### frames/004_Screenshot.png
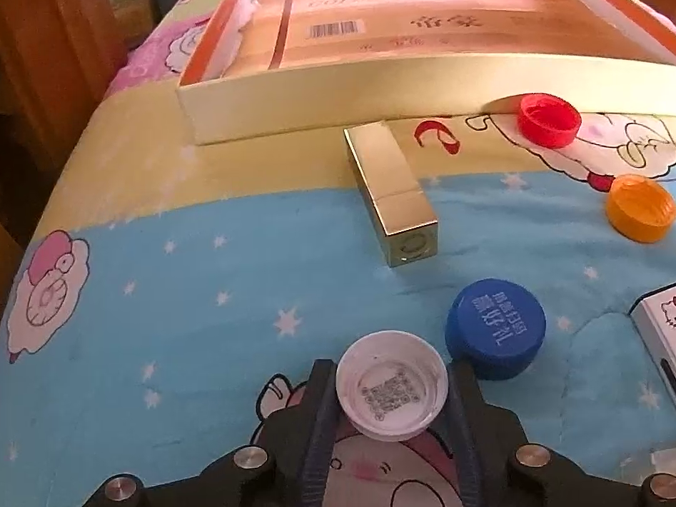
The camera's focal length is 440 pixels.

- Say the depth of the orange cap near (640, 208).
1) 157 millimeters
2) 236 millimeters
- 1
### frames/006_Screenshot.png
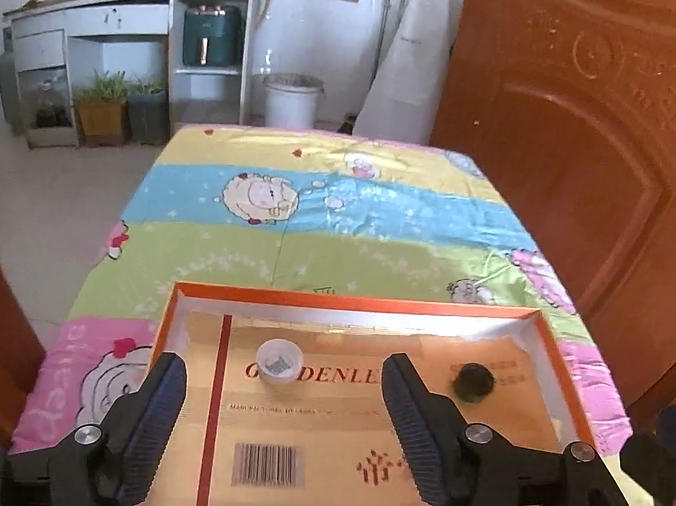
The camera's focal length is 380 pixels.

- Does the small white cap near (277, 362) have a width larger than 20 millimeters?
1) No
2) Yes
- 2
